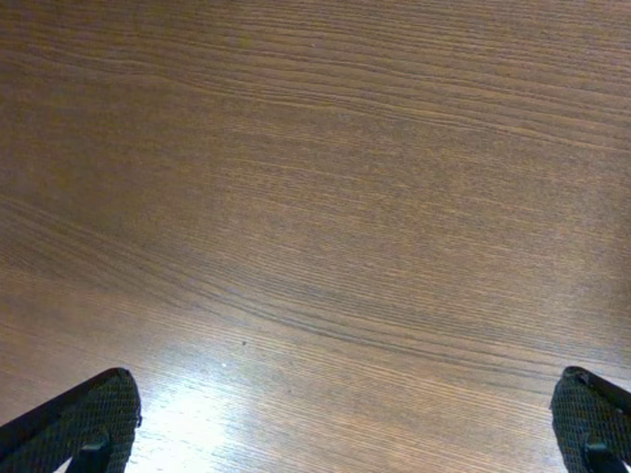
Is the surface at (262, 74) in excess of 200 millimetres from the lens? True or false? True
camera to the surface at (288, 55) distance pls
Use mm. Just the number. 306
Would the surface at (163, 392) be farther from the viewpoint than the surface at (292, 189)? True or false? True
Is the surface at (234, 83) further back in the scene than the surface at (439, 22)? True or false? True
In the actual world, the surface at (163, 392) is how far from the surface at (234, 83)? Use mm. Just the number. 253
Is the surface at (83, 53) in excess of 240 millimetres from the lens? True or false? True
